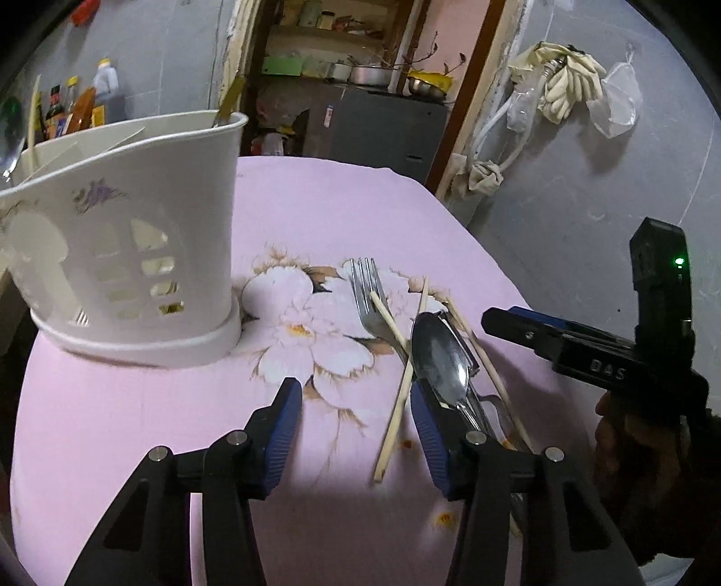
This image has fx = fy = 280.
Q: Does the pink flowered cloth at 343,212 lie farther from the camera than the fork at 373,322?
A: yes
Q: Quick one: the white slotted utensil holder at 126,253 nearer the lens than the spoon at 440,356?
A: yes
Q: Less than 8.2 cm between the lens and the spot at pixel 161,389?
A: no
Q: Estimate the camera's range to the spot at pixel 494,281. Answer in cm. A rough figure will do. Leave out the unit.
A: 29
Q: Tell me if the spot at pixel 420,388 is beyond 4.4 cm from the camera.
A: yes
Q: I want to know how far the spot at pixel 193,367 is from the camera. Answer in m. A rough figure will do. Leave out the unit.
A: 0.14
